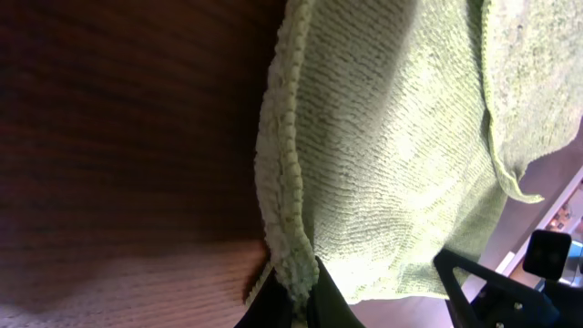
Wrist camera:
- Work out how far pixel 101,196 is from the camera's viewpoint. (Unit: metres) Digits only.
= 0.061
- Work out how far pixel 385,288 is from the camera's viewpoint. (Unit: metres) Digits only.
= 0.185
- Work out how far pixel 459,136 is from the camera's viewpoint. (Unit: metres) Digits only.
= 0.153
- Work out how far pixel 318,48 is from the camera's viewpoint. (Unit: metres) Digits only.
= 0.075
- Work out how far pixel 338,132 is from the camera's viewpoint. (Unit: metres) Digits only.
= 0.092
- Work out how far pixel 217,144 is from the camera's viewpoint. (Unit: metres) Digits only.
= 0.071
